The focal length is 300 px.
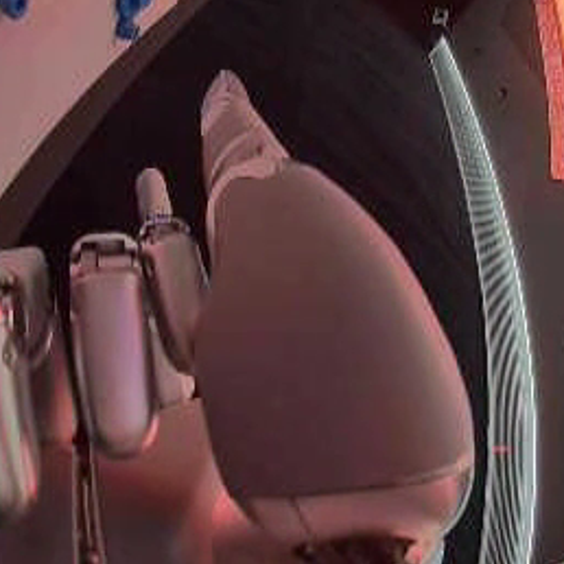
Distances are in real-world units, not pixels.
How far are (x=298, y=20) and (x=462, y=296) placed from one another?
54.35 inches

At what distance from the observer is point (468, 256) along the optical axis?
1.383 meters

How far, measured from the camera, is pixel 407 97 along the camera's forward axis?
163.7 centimetres

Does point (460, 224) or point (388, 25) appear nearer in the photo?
point (460, 224)

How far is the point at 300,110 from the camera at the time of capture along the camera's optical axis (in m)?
1.067

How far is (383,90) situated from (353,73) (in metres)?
0.229

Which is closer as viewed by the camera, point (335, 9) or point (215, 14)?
point (215, 14)

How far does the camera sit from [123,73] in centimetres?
30.4

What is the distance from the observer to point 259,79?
1.007 metres

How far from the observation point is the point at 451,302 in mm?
1186

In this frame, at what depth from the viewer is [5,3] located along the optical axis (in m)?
0.068

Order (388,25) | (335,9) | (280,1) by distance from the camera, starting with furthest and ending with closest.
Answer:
(388,25) → (335,9) → (280,1)

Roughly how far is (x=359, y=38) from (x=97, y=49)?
189.8 centimetres

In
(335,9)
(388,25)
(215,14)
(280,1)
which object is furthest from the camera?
(388,25)

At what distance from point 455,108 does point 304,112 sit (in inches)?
62.29

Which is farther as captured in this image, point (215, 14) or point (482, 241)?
point (482, 241)

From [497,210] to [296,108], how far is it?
1.210 metres

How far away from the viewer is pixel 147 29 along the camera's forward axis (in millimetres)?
299

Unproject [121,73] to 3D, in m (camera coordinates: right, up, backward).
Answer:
(-0.203, 0.211, -0.295)

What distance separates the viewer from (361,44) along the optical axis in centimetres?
157.9

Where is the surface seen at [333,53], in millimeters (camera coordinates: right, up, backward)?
(303, 957, -1358)

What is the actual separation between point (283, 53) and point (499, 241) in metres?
1.321

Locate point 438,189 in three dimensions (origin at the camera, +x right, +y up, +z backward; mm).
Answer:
(843, 365, -1426)
